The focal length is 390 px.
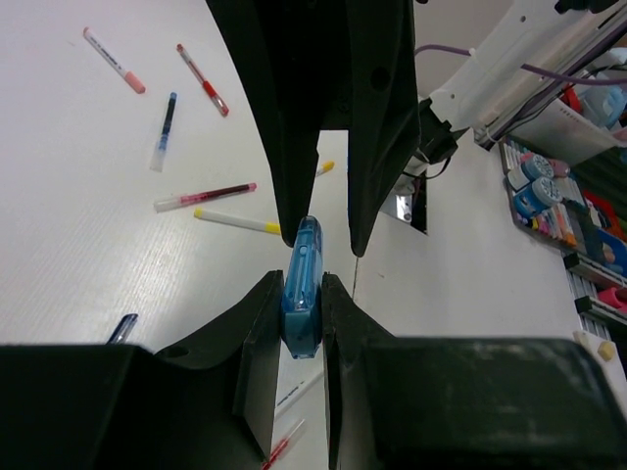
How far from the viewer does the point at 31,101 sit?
1.506 ft

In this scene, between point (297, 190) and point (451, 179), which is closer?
point (297, 190)

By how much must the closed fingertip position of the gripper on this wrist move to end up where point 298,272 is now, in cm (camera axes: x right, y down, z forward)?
(0.0, -0.4, -0.3)

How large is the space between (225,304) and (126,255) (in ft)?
0.400

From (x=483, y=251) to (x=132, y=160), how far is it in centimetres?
61.1

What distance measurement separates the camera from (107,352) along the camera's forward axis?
0.034 m

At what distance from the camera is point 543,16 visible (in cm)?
42.1

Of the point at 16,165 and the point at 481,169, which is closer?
the point at 16,165

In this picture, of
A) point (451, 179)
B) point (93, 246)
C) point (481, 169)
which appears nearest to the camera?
point (93, 246)

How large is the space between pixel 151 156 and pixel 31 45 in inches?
8.37

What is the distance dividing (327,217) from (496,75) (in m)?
0.294

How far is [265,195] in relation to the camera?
55.3cm

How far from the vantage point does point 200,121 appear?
56.4 cm

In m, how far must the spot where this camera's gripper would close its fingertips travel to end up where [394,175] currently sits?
0.090

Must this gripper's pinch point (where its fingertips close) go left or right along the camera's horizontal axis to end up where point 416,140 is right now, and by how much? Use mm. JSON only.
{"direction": "right", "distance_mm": 61}

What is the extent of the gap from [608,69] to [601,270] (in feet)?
1.363

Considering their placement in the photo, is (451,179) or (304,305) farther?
(451,179)

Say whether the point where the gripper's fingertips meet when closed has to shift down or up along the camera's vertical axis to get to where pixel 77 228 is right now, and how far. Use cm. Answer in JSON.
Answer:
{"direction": "up", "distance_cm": 2.6}

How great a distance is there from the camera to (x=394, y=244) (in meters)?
0.621

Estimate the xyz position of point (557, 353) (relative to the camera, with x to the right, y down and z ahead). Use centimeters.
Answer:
(2.2, 1.1, 3.5)

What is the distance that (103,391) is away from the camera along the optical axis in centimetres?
3.2

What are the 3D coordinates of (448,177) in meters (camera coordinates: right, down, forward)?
(0.269, -0.118, 0.786)

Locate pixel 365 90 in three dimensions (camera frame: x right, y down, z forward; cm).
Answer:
(2.0, -5.9, 15.5)

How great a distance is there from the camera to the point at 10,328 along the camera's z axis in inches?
13.56

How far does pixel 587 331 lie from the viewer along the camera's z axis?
750 millimetres

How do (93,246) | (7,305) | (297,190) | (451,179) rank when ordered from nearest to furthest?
1. (297,190)
2. (7,305)
3. (93,246)
4. (451,179)
